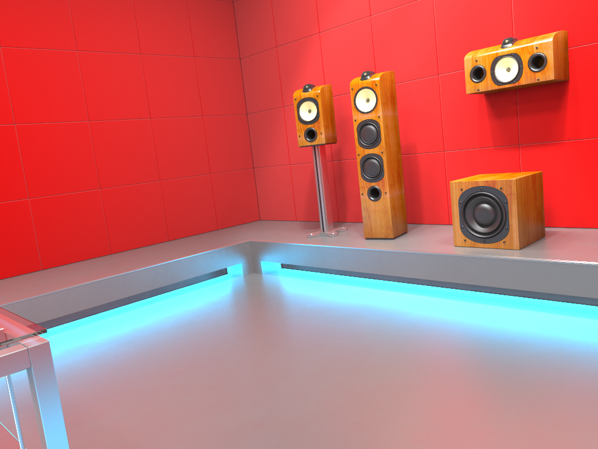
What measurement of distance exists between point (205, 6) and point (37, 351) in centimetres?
439

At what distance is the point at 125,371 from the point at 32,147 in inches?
79.3

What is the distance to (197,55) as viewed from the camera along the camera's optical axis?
14.5 feet

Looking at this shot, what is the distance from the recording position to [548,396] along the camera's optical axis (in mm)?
1668

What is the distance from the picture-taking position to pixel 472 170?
3355 mm

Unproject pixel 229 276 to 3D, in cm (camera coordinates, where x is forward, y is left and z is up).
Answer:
(388, 52, -39)

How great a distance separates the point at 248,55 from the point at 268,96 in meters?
0.44

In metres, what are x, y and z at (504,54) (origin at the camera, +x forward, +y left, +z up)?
(2.86, -1.14, 0.94)

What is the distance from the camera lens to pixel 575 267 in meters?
2.26

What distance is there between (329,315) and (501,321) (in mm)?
840

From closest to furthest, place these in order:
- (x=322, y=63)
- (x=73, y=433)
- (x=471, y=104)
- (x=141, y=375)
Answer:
(x=73, y=433) → (x=141, y=375) → (x=471, y=104) → (x=322, y=63)

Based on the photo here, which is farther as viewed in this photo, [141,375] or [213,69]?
[213,69]

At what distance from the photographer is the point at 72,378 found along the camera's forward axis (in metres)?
2.26

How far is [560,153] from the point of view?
296 centimetres

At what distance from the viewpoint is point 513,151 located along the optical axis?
315cm

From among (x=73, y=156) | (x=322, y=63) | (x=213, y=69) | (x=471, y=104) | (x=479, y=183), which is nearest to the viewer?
(x=479, y=183)

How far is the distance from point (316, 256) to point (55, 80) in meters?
2.21

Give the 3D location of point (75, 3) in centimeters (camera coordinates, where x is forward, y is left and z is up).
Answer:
(371, 160, 158)

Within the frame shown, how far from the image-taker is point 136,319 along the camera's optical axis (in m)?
3.04

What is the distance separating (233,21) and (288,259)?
242 centimetres

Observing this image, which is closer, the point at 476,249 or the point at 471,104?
the point at 476,249

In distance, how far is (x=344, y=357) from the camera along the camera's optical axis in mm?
2152

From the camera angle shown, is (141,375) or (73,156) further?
(73,156)
